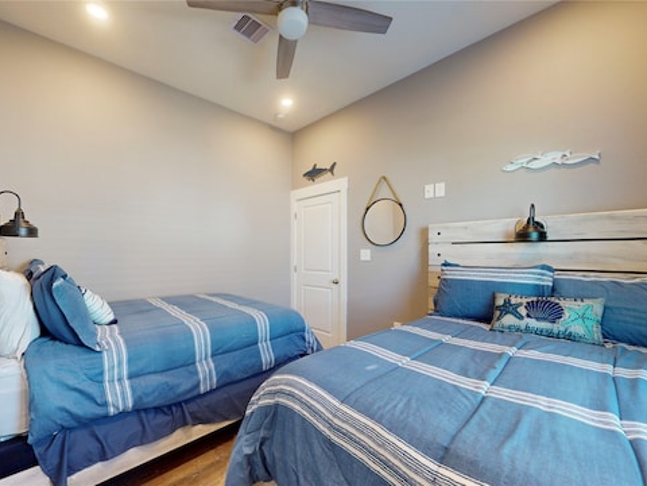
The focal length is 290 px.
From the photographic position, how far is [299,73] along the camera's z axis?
2690mm

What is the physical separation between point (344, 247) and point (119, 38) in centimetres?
275

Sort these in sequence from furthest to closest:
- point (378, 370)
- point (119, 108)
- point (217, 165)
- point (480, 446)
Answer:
1. point (217, 165)
2. point (119, 108)
3. point (378, 370)
4. point (480, 446)

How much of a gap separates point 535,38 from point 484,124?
590 millimetres

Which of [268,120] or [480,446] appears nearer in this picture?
[480,446]

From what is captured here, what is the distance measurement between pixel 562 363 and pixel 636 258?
1057mm

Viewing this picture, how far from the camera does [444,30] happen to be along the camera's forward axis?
91.0 inches

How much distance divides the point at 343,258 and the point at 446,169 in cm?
136

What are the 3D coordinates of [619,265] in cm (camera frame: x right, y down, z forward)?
(167, 13, 192)

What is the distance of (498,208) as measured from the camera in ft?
7.79

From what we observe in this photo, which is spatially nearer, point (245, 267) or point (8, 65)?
point (8, 65)

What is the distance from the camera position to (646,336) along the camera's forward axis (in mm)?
1548

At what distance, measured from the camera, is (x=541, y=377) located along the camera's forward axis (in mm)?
1141

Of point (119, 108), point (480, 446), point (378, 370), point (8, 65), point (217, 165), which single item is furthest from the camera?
point (217, 165)

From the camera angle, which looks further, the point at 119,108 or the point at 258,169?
the point at 258,169

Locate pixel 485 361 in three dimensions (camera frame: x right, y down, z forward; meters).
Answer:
(0.63, 0.48, 1.27)

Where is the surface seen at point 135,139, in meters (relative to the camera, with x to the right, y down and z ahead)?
(-1.80, -0.97, 2.57)

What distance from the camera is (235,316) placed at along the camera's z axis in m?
1.90

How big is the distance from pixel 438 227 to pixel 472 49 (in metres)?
1.43

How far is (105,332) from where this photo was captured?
58.5 inches

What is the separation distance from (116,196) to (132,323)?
139cm

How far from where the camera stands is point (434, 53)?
2.57m

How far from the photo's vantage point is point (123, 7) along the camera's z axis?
1870mm
